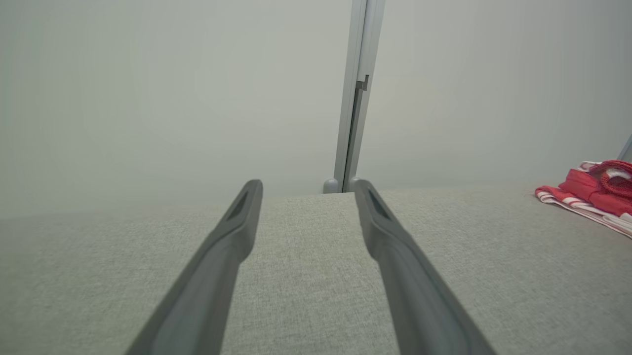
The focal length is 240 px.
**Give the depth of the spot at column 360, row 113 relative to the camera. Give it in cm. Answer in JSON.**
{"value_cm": 59}

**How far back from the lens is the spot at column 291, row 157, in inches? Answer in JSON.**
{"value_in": 23}

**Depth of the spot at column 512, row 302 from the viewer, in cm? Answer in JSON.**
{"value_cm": 18}

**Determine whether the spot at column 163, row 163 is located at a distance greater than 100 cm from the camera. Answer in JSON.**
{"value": false}

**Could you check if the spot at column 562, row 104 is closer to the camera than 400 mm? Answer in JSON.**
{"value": false}

